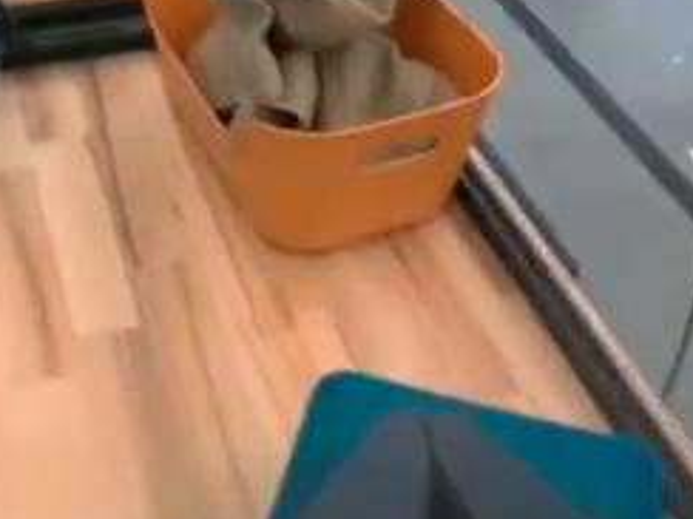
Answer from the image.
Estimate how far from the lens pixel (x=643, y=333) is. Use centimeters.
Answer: 167.5 cm
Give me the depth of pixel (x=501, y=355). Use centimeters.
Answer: 59.6 cm
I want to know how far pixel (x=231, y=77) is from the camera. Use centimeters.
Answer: 63.2 cm
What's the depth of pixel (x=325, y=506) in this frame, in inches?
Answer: 3.1 in
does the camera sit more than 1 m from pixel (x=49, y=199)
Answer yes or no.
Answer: no
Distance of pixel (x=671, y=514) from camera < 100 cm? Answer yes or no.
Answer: yes
